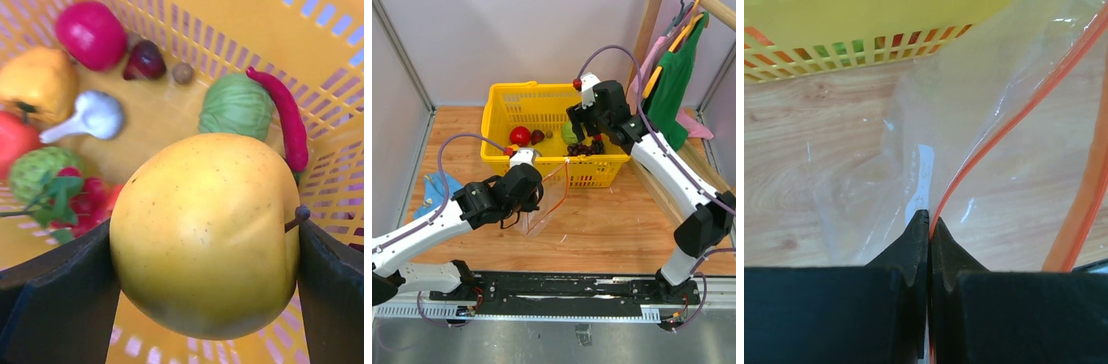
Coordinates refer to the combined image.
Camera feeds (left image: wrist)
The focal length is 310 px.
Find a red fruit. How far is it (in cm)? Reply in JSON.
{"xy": [91, 33], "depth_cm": 35.0}
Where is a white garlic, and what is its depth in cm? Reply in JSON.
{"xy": [92, 117], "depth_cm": 38.3}
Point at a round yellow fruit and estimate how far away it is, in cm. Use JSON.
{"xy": [195, 200], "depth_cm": 9.9}
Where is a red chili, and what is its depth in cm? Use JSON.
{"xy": [285, 113], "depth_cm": 36.6}
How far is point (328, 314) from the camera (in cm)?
9.4
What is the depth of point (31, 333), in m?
0.069
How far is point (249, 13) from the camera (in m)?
0.288
